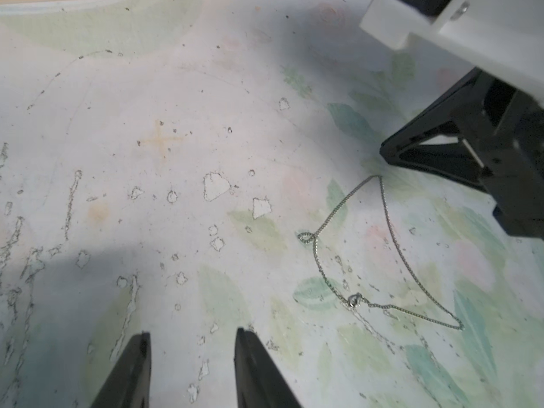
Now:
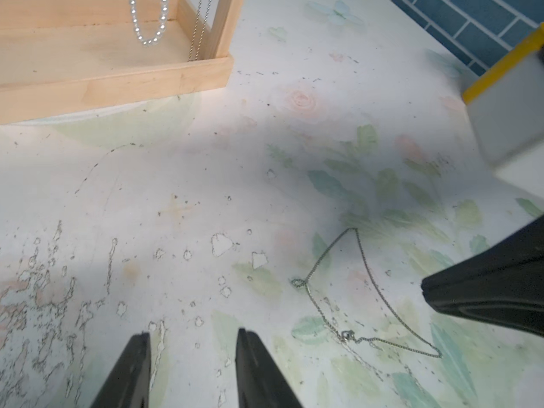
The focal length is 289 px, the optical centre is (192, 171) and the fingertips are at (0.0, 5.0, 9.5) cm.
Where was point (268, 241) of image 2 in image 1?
[273, 186]
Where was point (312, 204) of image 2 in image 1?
[330, 144]
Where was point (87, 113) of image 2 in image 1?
[48, 5]
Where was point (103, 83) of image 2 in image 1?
out of view
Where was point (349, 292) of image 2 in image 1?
[365, 251]
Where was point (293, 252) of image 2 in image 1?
[303, 200]
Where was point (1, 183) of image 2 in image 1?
out of view
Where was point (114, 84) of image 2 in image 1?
out of view
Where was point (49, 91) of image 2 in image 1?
out of view
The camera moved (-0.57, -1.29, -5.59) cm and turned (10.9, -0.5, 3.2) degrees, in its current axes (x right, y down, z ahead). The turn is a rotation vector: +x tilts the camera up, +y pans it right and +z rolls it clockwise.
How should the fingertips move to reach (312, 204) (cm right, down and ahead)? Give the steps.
In image 1: (330, 144)
Lens distortion: small
Corrected for the turn = (330, 144) rotated by (-10.9, 0.5, -3.2) degrees = (333, 191)
Disparity in x = 333 - 312 = 21 px
Pixels from centre = 333 - 192 = 141 px
Depth = (focal length * move right - pixels from centre * move ahead) / disparity = (289 * (-0.57) - 141 * (-5.59)) / 21 = (-164.73 - (-788.19)) / 21 = 623.46 / 21 = 29.7 cm
Right of the camera: about 12.3 cm
Down from the camera: about 3.1 cm
Offset = (right, down, depth) - fingertips = (12.3, 3.1, 29.7) - (0.0, 5.0, 9.5) = (12.3, -1.9, 20.2) cm
Between the fingers? no
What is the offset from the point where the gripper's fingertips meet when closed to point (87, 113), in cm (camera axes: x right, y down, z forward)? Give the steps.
In image 1: (48, 5)
Lens distortion: small, but non-square pixels can throw off triangulation
Estimated depth: about 29.5 cm
Right of the camera: about -10.8 cm
Down from the camera: about -5.6 cm
Offset = (right, down, depth) - fingertips = (-10.8, -5.6, 29.5) - (0.0, 5.0, 9.5) = (-10.8, -10.6, 20.0) cm
Between the fingers? no
